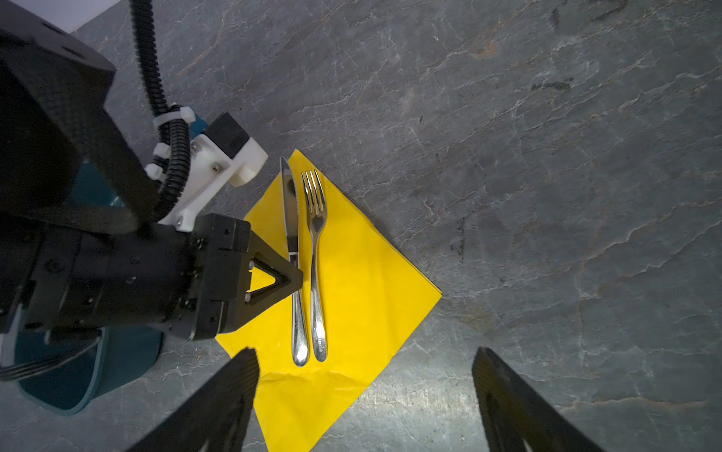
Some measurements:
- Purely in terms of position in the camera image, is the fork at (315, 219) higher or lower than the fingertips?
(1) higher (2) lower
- 1
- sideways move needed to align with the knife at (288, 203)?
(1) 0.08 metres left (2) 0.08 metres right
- 1
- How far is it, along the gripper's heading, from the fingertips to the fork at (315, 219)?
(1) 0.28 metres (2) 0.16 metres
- 2
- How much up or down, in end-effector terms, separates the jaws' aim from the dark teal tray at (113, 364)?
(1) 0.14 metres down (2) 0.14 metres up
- 1
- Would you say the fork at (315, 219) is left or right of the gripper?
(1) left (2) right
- 1
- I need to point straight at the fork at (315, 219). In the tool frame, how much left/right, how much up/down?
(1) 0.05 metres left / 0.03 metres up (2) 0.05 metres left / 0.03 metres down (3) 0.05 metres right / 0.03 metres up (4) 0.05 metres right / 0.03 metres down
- 2
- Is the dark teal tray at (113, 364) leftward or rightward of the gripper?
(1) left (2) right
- 1
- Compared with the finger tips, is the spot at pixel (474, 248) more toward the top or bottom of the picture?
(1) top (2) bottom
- 1
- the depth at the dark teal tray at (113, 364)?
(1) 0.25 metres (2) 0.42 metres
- 1
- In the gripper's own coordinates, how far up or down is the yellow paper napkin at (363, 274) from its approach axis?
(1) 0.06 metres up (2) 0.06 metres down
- 2
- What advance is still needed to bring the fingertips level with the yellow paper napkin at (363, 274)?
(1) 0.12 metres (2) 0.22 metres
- 1
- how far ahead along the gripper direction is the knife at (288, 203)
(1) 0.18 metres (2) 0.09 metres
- 1
